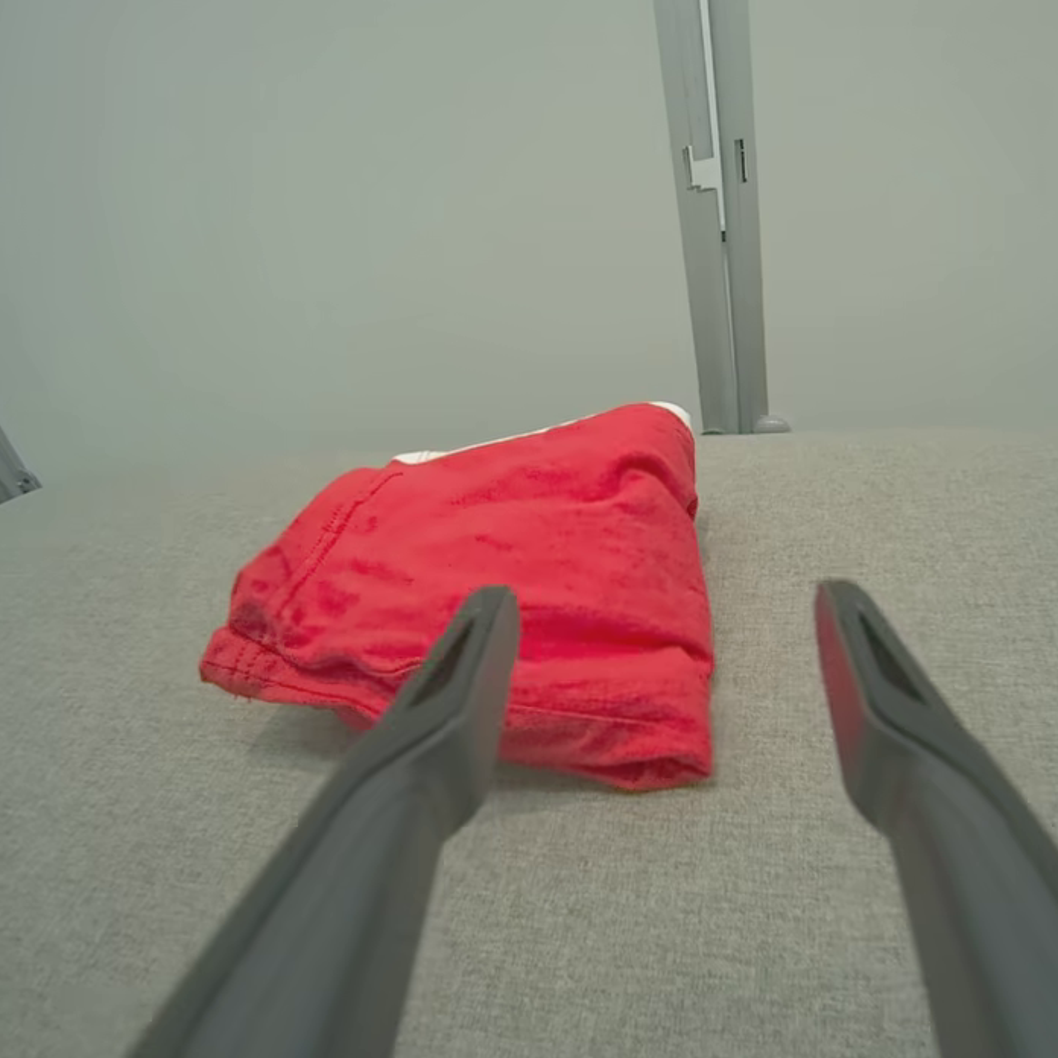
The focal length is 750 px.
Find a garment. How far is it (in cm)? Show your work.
Position in the image: (548, 514)
Opposite edges: (211, 638), (705, 591)
Apparent size = sqrt((705 - 211)**2 + (638 - 591)**2) = 496 px
Physical size ~ 17.1 cm
Depth = focal length * physical size / apparent size = 750 * 17.1 / 496 = 25.9 cm
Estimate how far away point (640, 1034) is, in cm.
18.0
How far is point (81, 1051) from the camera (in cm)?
19.8
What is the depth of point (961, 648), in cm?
26.5
